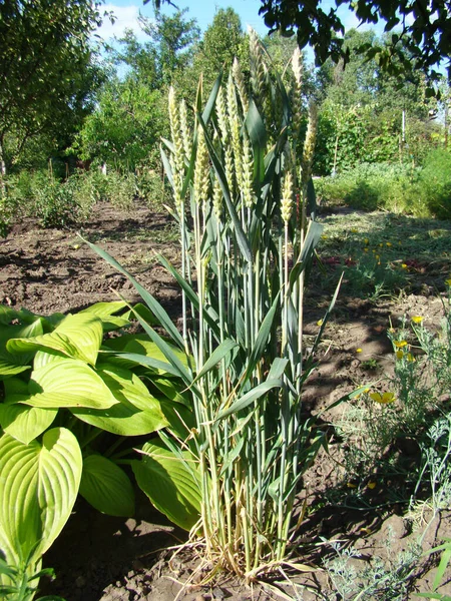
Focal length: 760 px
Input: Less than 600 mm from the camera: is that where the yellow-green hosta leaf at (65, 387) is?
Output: Nope.
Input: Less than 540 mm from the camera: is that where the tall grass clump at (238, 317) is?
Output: Nope.
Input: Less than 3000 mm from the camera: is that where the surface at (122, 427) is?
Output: Yep.
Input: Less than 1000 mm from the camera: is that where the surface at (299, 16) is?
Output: Nope.
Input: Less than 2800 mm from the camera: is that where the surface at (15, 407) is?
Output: Yep.
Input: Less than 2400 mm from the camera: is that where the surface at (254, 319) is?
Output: Yep.
